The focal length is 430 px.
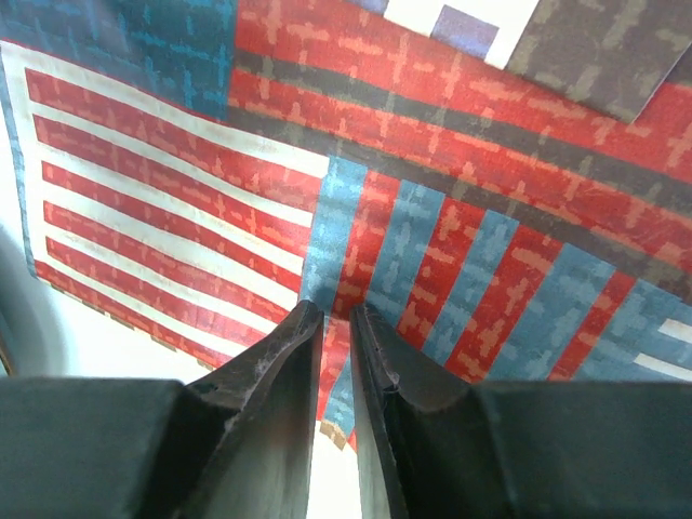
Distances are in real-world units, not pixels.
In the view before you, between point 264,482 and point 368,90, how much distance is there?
0.303 feet

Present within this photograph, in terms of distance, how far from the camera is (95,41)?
129 millimetres

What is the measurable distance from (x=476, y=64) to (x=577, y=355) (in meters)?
0.09

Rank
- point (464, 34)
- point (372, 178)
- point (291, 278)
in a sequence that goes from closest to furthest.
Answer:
point (464, 34)
point (372, 178)
point (291, 278)

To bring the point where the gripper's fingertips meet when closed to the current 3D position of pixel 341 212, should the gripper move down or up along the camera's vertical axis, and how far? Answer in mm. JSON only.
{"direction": "up", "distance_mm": 34}

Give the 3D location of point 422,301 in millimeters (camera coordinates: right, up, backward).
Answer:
(24, -12, -134)

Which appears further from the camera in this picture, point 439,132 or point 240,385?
point 439,132

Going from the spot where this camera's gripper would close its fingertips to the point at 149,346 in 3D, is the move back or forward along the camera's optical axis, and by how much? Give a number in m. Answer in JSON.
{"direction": "forward", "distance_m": 0.049}

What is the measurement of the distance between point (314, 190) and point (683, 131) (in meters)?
0.09

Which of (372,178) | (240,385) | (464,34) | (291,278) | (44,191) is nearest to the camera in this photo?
(240,385)

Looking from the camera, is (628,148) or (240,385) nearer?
(240,385)

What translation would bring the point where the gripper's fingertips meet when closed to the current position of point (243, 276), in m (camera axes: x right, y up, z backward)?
(-0.036, 0.014, -0.006)

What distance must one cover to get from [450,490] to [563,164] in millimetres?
90

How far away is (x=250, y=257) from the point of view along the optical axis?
15.0 centimetres

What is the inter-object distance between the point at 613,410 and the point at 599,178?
87mm

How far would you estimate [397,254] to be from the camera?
129mm

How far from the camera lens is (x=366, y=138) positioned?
0.12 meters

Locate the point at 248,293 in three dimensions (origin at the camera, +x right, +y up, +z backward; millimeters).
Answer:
(-38, -12, -159)

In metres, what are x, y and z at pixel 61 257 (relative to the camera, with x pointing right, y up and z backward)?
(-0.132, 0.003, -0.189)

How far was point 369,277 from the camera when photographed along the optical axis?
0.14 metres

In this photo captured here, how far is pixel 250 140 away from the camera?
12.7cm

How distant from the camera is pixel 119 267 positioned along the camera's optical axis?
0.18 m

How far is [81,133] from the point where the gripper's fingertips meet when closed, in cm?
11.6

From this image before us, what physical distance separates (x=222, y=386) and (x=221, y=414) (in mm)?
35

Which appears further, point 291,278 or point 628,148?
point 291,278

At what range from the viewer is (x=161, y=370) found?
0.672ft

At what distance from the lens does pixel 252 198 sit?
0.14 meters
